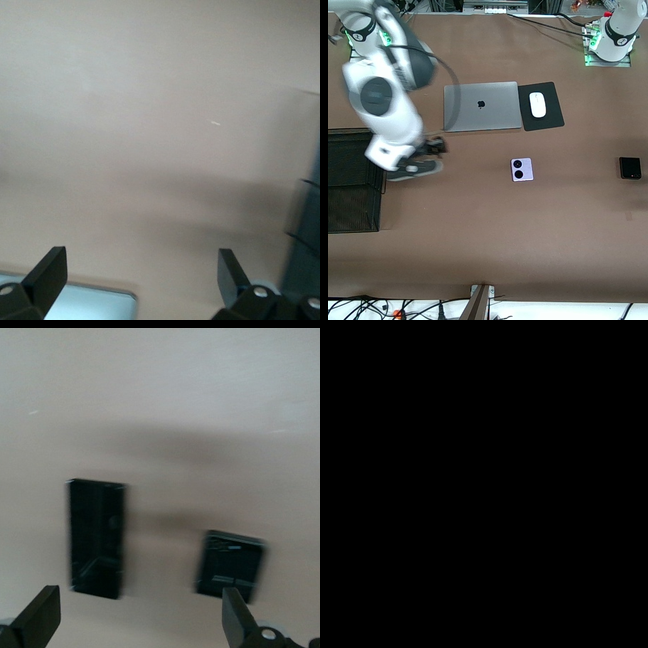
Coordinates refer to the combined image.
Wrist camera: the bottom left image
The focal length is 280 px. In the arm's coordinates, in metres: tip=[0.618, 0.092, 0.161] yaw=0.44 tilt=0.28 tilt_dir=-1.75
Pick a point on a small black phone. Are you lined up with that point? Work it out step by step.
Small black phone: at (230, 566)
Going straight down, the gripper lands at: (174, 497)
Gap right in the picture ≈ 0.068 m
Gap up in the picture ≈ -0.078 m
Picture right, in the arm's axes = (cos(yaw), sin(yaw)) = (cos(0.44), sin(0.44)) = (0.905, 0.426)
Picture up, in the arm's axes = (-sin(yaw), cos(yaw)) = (-0.426, 0.905)
Move = gap right · picture right + gap up · picture up = 0.068 · (0.905, 0.426) + (-0.078) · (-0.426, 0.905) = (0.095, -0.042) m
Goal = tip + move = (0.618, 0.092) + (0.095, -0.042) = (0.713, 0.050) m
Distance to move = √(0.095² + (-0.042)²) = 0.104 m
Lined up (within 0.02 m)? 0.104 ≥ 0.02, so no
